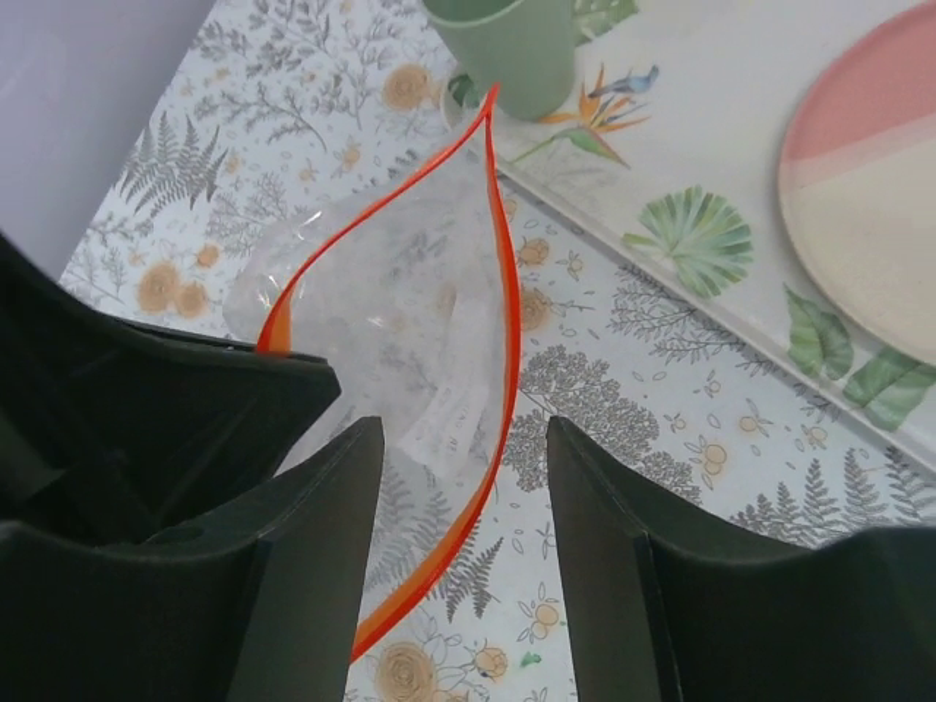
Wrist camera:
Direction to move the gripper sideways, away from the green cup at (515, 44): left.
The bag at (427, 344) is out of line with the gripper, and to fix that it must be moved in the image to the right.
Considering only the image's vertical axis, the way the green cup at (515, 44) lies from the bag at (427, 344) is up.
